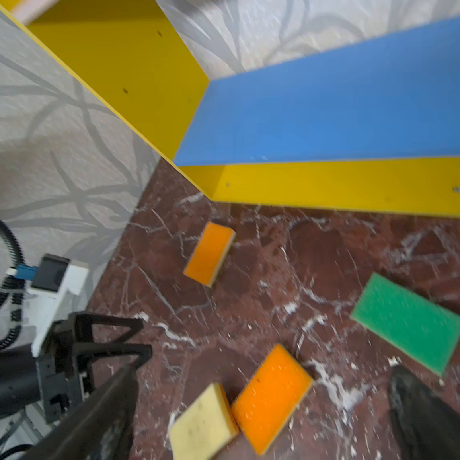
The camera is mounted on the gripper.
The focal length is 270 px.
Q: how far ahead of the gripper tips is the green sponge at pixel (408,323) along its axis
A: Approx. 7.4in.
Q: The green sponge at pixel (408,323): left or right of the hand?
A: That's right.
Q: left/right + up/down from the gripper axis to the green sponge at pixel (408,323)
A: Move the gripper 7.3in to the right and 6.7in down.
